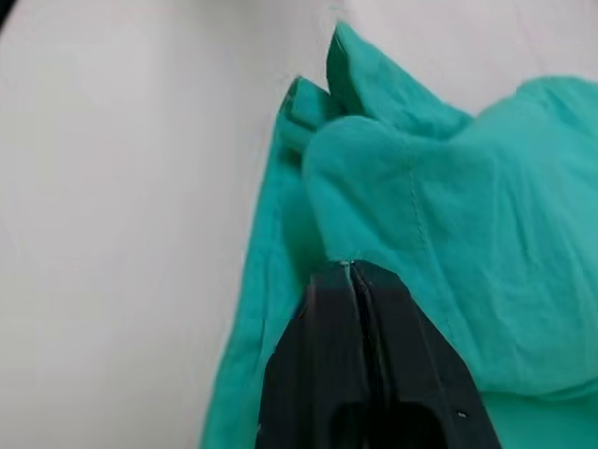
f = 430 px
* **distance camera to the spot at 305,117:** 17.4 cm
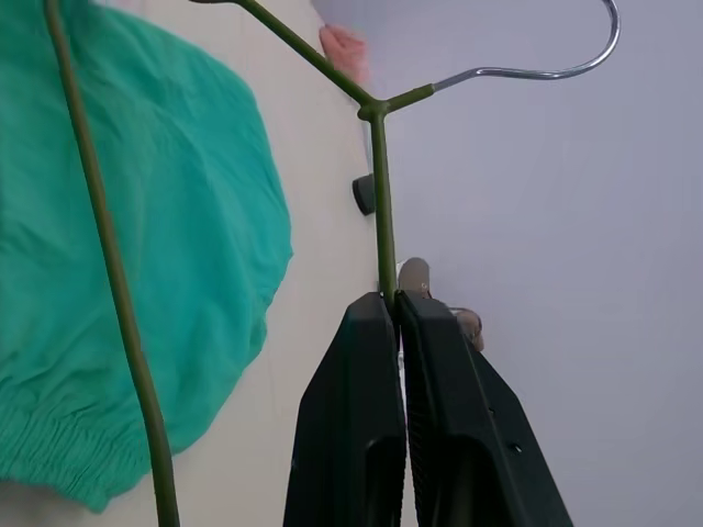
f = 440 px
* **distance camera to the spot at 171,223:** 25.5 cm
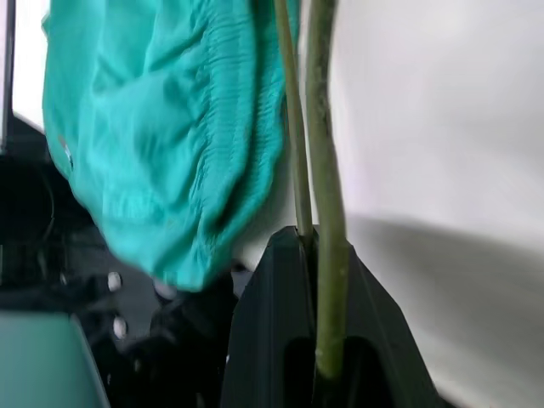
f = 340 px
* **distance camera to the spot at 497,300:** 9.9 cm
